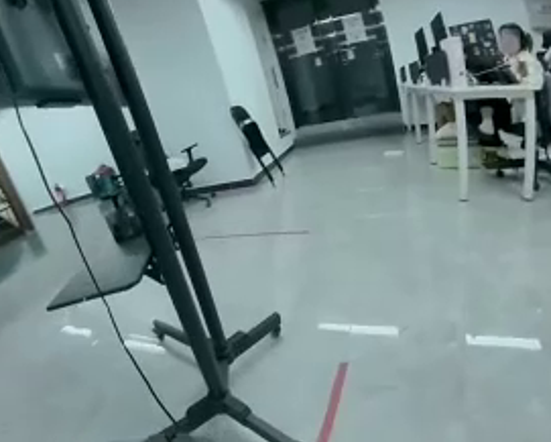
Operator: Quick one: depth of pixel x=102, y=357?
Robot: 3.9 feet
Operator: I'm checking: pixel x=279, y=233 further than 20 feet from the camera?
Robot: no
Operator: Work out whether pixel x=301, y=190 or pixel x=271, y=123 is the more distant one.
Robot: pixel x=271, y=123
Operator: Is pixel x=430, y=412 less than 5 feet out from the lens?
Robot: yes
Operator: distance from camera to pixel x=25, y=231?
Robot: 11.0 feet
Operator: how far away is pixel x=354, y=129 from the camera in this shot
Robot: 18.0 feet
